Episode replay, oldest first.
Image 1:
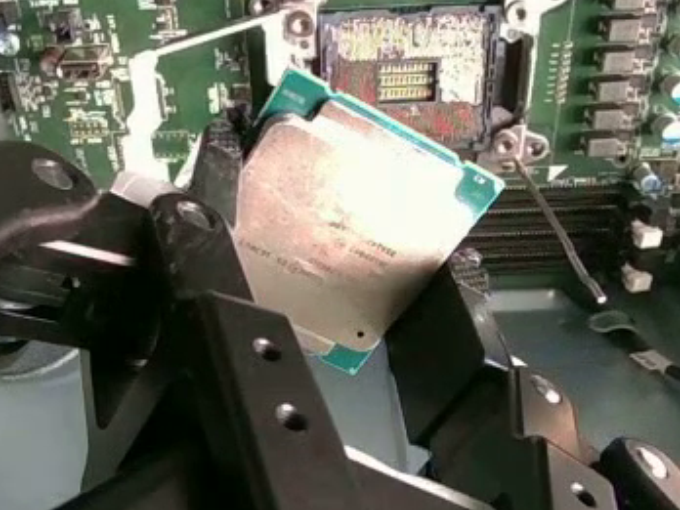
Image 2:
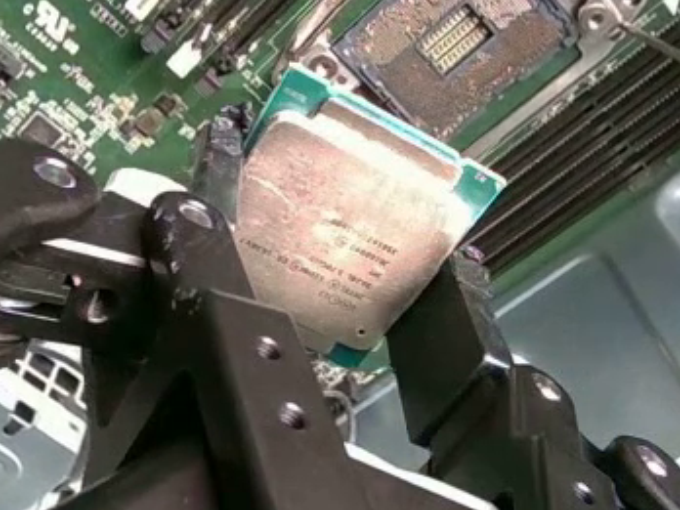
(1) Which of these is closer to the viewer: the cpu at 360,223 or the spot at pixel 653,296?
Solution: The cpu at 360,223
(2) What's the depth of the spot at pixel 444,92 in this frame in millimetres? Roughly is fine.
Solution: 255 mm
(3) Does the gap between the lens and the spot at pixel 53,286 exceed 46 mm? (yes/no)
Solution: Yes
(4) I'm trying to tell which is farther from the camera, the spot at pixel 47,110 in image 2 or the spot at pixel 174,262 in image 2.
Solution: The spot at pixel 47,110 in image 2
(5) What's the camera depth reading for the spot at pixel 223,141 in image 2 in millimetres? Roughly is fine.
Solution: 147 mm
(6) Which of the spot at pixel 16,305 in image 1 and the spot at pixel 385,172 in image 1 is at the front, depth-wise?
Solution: The spot at pixel 16,305 in image 1
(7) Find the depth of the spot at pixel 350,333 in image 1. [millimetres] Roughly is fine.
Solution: 155 mm
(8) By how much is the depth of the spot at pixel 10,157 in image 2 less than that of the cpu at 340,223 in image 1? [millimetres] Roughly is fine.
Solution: 44 mm
